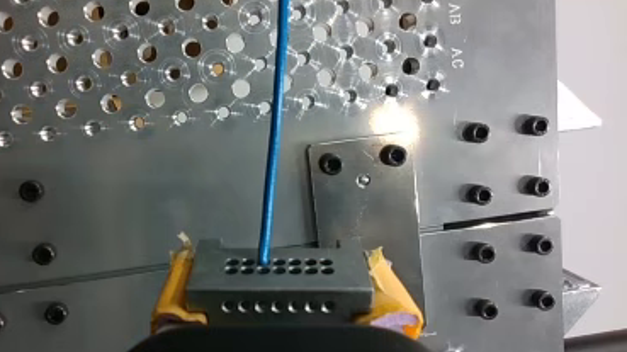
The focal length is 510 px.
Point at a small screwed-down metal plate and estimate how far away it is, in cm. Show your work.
Pixel: (503, 351)
Opposite edges: (426, 305), (560, 303)
Span in pixels = sqrt((560 - 426)^2 + (305 - 303)^2) = 134 px
Actual span: about 7.1 cm
Depth = focal length * actual span / span in pixels = 510 * 7.1 / 134 = 27.0 cm
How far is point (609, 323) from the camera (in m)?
0.322
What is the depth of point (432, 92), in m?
0.244
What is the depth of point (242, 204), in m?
0.246
